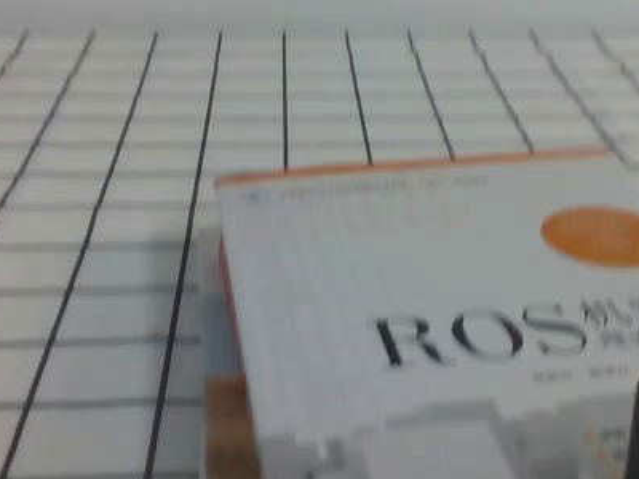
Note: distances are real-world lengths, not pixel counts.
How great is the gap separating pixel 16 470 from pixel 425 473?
0.504 feet

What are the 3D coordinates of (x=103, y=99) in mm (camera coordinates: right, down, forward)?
(-140, -91, 633)

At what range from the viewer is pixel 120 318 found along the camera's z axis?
0.417 metres

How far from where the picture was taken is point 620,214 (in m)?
0.400

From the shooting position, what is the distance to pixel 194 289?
437 millimetres

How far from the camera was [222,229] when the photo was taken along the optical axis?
0.397 metres

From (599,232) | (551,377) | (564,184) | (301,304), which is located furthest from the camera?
(564,184)

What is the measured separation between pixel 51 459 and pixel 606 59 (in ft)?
1.664

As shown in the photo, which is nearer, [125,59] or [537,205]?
[537,205]

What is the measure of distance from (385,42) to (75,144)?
0.265 meters

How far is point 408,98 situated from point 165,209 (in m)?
0.204

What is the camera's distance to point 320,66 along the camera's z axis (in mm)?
687

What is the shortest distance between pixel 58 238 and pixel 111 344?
9.7 centimetres

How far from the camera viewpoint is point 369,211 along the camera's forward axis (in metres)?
0.406

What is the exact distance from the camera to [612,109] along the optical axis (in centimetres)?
61.5

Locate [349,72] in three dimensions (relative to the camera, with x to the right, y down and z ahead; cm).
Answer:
(2.1, -11.7, 67.4)

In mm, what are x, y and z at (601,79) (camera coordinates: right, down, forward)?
(193, -110, 661)

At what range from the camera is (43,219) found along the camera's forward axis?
49.5 cm

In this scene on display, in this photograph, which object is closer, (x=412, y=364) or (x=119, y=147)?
(x=412, y=364)

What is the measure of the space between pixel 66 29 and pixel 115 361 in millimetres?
422

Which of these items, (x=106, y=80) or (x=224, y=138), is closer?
(x=224, y=138)

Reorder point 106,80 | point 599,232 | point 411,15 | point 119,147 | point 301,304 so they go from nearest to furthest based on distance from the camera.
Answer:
point 301,304, point 599,232, point 119,147, point 106,80, point 411,15

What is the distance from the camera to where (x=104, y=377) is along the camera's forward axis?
0.382 m
